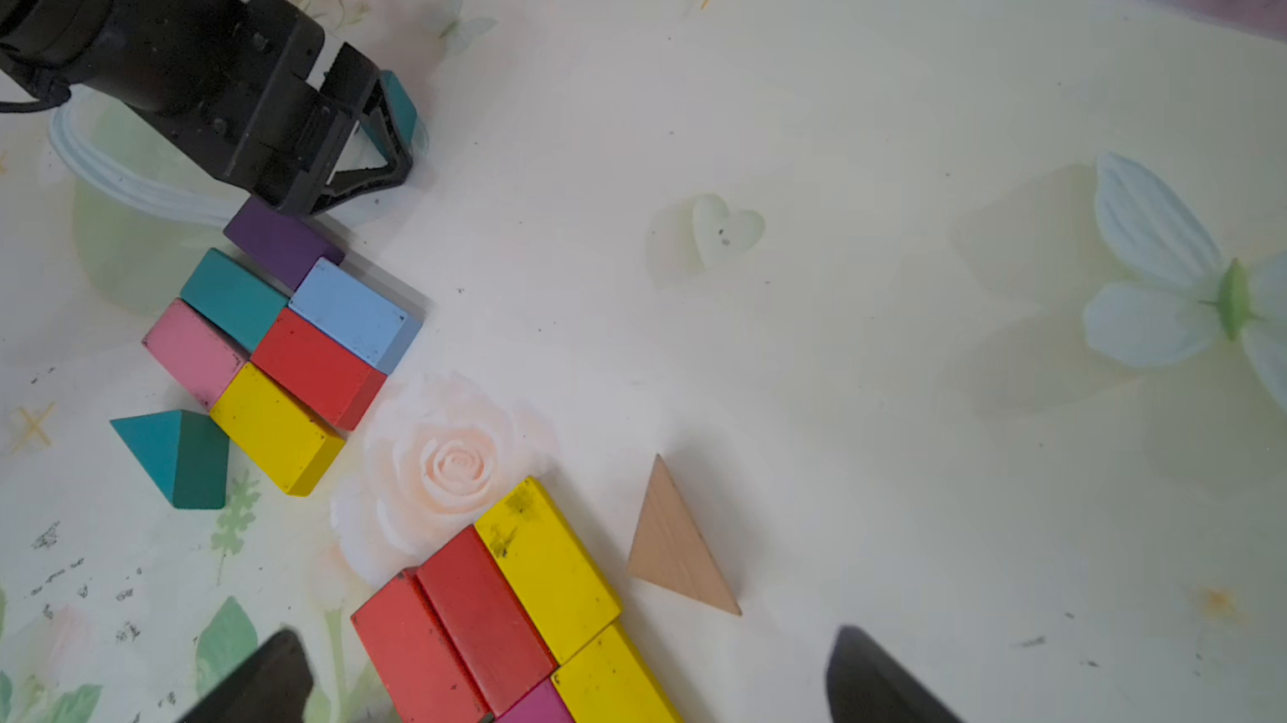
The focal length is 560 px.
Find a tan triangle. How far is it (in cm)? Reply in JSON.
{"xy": [671, 558], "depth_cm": 19.7}
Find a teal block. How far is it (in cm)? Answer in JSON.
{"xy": [174, 440], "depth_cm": 25.0}
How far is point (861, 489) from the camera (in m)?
0.22
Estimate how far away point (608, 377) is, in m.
0.25
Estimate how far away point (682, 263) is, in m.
0.26
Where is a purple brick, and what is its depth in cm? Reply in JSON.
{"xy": [275, 238], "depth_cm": 28.4}
